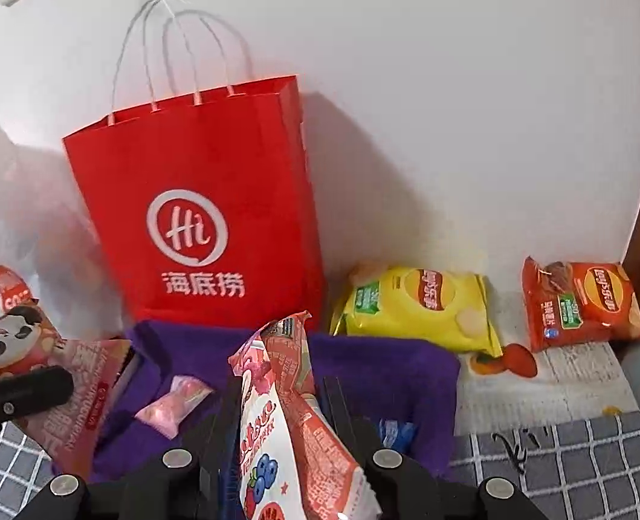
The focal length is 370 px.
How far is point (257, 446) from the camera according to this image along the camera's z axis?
8.9cm

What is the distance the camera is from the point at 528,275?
425 millimetres

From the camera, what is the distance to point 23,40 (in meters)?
0.302

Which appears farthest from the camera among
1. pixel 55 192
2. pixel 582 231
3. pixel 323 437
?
pixel 582 231

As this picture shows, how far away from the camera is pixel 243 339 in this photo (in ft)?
1.258

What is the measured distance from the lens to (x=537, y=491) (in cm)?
22.9

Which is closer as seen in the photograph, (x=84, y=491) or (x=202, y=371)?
(x=84, y=491)

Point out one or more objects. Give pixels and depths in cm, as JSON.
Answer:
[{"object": "small pink packet", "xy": [177, 404], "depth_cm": 31.5}, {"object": "yellow chips bag", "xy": [419, 305], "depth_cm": 39.1}, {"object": "pink-and-white strawberry snack packet", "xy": [304, 456], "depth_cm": 7.7}, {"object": "panda packet", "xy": [11, 341], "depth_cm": 12.8}, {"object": "orange chips bag", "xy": [577, 305], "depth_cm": 36.8}]

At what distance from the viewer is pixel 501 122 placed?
0.354 metres

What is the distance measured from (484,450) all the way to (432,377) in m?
0.086

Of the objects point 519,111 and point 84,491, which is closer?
point 84,491

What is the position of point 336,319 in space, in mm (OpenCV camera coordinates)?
(18, 63, 396)

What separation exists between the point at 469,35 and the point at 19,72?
54.1 cm

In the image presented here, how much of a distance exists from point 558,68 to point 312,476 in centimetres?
43.9

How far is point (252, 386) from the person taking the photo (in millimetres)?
109

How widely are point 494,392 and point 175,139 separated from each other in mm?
379

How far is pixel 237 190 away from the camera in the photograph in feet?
1.009

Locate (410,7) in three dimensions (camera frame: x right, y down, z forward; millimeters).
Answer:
(95, -248, 298)
